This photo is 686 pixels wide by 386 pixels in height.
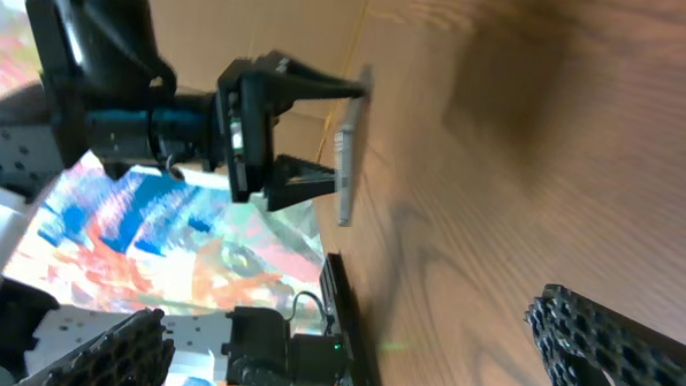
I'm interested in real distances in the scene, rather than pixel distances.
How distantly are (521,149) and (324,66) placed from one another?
0.64 metres

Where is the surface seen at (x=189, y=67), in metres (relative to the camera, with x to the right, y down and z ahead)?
(-0.332, -0.271, 0.794)

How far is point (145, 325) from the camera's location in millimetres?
89

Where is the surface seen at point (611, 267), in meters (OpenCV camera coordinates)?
(0.140, 0.039, 0.197)

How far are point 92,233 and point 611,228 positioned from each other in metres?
1.12

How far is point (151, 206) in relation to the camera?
96.4 cm

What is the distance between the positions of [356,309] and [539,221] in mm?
336

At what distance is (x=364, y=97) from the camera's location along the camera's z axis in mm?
275

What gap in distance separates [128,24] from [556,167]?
0.963 feet

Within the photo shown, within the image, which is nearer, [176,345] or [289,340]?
[176,345]

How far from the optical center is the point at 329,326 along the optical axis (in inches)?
20.77

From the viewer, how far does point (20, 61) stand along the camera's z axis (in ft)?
2.72

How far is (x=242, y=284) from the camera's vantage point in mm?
1123

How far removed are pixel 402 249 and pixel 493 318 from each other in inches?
6.44

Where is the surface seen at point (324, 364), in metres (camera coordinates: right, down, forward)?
(-0.023, 0.210, 0.455)

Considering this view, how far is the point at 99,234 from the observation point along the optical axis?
3.206ft

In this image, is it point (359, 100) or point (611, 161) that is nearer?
point (611, 161)

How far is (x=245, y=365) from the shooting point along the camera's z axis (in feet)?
1.36

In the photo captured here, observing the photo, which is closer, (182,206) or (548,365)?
(548,365)

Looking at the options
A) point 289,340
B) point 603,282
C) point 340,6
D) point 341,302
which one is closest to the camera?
point 603,282

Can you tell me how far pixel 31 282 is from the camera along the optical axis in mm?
1014

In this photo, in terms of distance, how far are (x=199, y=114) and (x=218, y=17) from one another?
0.60 meters

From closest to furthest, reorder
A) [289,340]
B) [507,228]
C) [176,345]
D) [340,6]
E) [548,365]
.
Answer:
[548,365] < [507,228] < [176,345] < [289,340] < [340,6]
